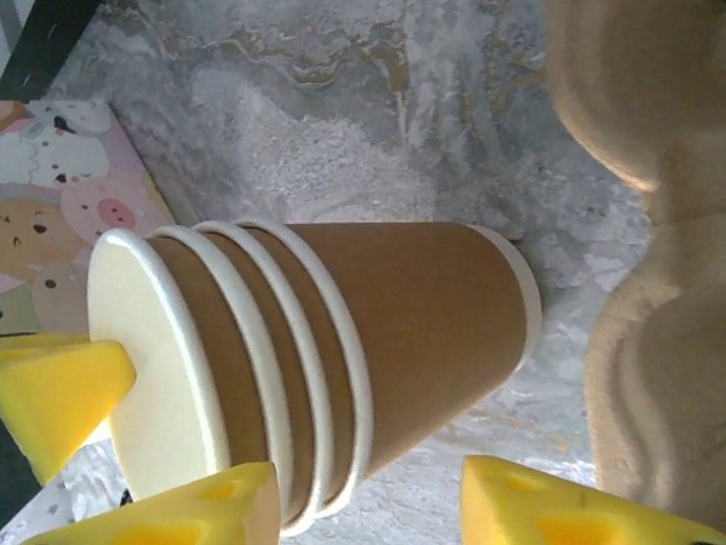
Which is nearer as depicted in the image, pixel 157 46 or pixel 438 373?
pixel 438 373

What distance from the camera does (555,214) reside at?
0.19 m

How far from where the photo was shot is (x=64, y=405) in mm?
152

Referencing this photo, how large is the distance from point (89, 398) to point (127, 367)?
0.01 meters

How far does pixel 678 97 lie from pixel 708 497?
92 mm

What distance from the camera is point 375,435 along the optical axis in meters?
0.14

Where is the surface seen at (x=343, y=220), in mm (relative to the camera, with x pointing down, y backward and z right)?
(-25, -266, -9)

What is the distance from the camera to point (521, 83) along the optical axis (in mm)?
191

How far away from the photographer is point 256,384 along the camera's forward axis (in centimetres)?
11.8

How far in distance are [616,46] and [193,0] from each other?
272mm

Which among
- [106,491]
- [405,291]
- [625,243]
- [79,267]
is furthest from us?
[106,491]

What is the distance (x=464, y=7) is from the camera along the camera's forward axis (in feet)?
0.66

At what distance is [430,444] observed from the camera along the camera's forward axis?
25.7 cm

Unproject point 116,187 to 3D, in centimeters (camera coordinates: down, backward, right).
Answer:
(-5.6, -36.8, -16.3)

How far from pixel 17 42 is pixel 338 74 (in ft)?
0.99

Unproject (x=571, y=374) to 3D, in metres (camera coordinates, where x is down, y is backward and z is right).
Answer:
(0.037, -0.201, 0.075)

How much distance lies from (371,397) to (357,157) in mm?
144

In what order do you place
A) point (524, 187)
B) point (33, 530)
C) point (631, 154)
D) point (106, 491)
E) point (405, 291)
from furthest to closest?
point (33, 530), point (106, 491), point (524, 187), point (405, 291), point (631, 154)

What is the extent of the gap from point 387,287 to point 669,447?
7.5 centimetres

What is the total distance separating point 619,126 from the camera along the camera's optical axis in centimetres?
11.2

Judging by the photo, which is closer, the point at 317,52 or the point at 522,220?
the point at 522,220

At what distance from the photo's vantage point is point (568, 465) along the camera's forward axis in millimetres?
209

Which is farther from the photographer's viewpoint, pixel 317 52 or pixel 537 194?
pixel 317 52
